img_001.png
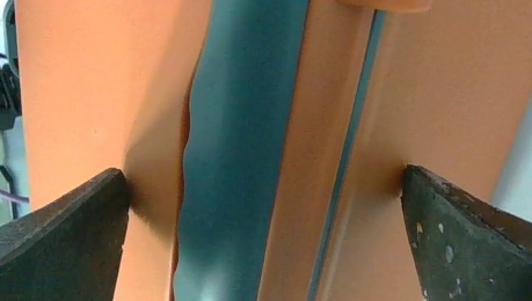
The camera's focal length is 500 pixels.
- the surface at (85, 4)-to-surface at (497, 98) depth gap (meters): 0.03
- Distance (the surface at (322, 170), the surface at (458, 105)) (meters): 0.06
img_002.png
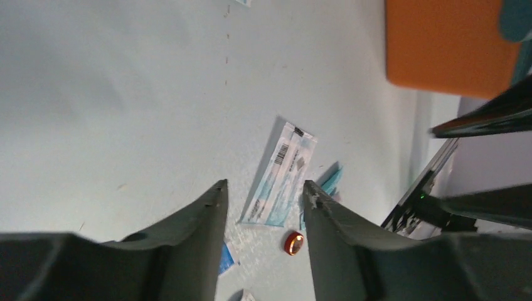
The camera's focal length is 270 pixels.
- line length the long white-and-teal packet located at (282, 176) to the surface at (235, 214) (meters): 0.06
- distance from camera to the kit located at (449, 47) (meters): 0.28
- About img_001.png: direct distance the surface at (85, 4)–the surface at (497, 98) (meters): 0.14
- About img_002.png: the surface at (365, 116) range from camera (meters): 0.34
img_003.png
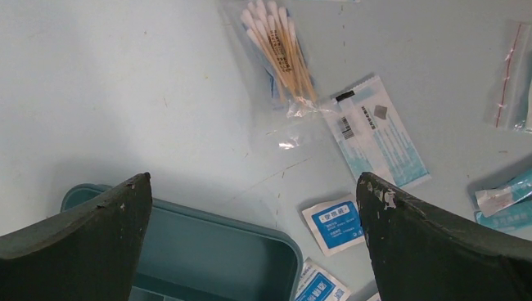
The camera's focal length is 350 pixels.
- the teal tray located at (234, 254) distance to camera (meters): 0.32
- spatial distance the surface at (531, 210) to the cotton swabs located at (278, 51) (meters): 0.26
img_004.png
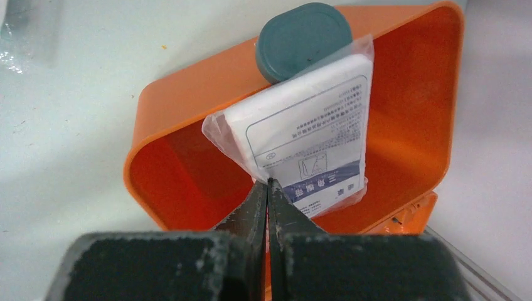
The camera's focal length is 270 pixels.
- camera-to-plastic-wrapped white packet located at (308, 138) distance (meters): 0.13
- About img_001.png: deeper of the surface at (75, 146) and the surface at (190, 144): surface at (75, 146)
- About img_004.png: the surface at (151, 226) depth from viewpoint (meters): 0.30
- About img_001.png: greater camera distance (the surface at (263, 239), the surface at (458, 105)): surface at (458, 105)
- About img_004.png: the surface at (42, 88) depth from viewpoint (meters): 0.20
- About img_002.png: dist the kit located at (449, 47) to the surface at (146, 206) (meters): 0.32
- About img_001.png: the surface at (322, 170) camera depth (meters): 0.12
